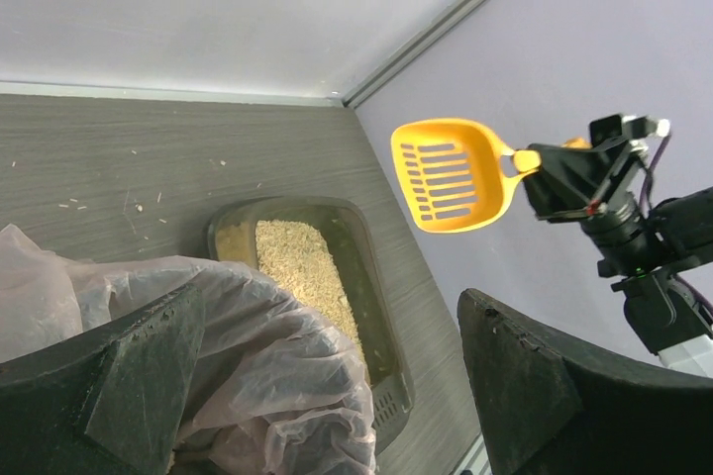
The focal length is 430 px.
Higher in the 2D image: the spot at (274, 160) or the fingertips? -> the spot at (274, 160)
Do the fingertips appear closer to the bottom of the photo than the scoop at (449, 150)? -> yes
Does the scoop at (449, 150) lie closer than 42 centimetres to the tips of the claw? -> yes
